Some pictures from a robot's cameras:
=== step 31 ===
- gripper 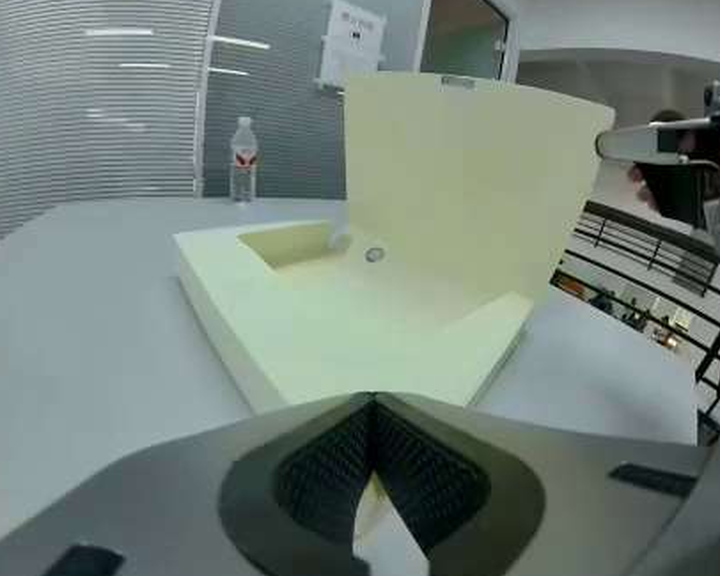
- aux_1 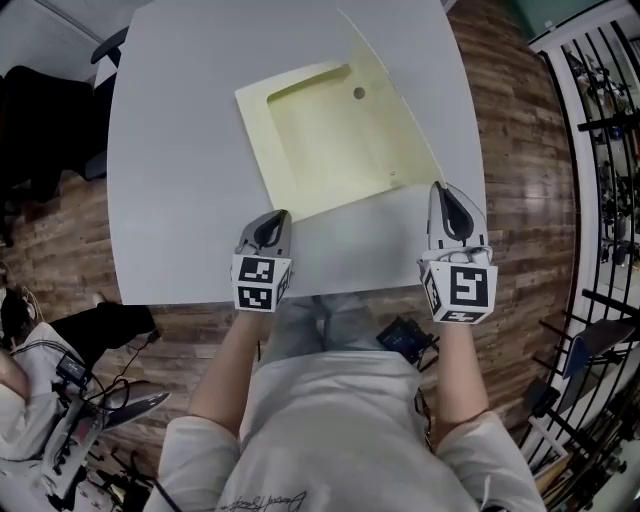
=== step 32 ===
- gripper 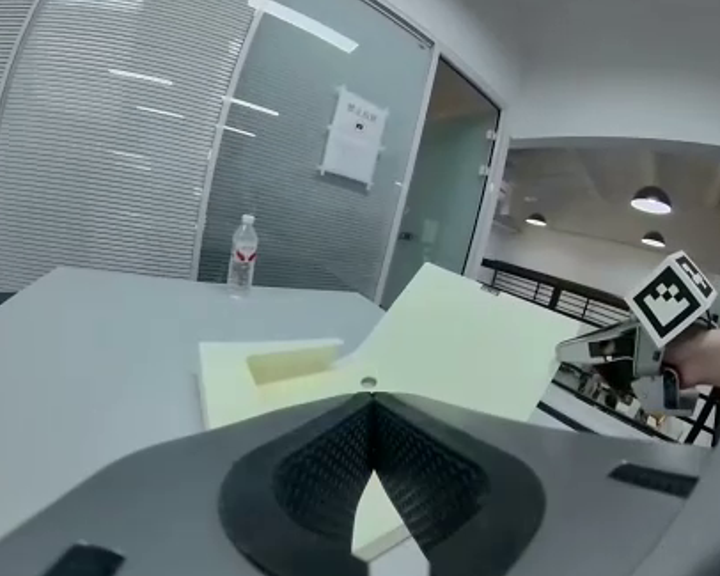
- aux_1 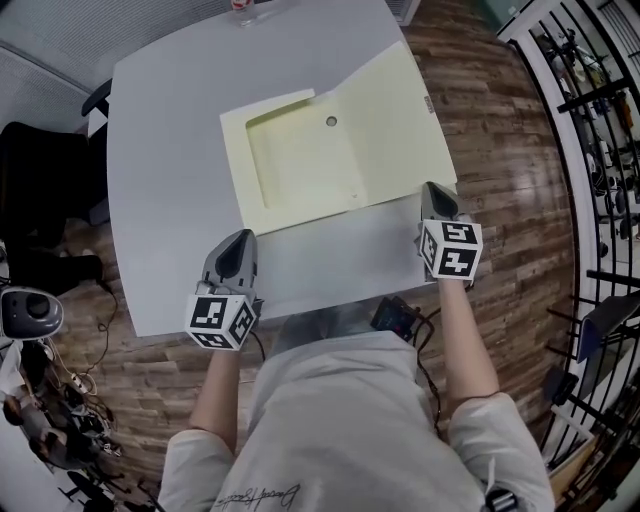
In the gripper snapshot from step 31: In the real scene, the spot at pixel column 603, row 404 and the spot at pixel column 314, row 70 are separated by 150.6 centimeters, point to point.
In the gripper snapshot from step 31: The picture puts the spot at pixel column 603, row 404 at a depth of 19.0 centimeters.
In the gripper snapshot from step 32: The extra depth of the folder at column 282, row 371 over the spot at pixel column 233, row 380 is 11.4 centimeters.
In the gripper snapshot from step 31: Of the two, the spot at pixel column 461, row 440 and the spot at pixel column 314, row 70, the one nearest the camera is the spot at pixel column 461, row 440.
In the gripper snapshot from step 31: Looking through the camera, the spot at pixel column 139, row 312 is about 22.2 centimeters away.
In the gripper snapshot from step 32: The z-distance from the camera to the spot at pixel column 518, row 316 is 36.8 centimeters.
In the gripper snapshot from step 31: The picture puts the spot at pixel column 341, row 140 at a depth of 129.0 centimeters.
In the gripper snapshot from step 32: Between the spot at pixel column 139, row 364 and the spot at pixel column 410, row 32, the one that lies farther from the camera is the spot at pixel column 410, row 32.
